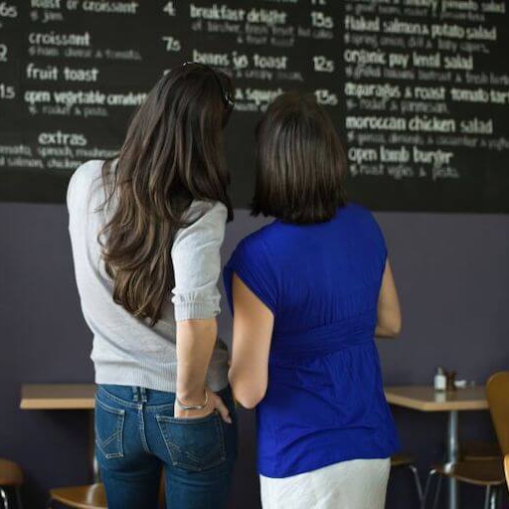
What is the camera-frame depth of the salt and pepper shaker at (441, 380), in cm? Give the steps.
Edges: (440, 367), (440, 391)
Actual size parallel to the image plane ≈ 10.4 cm
Apparent size = 391 − 367 = 24 px
Focal length ≈ 940 px
Distance from the camera = focal length × actual size ÷ apparent size = 940 × 10.4 ÷ 24 = 407.3 cm
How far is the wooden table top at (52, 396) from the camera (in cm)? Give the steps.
Edges: (19, 396), (94, 396)
Actual size parallel to the image plane ≈ 27.9 cm
Apparent size = 94 − 19 = 75 px
Distance from the camera = focal length × actual size ÷ apparent size = 940 × 27.9 ÷ 75 = 349.7 cm
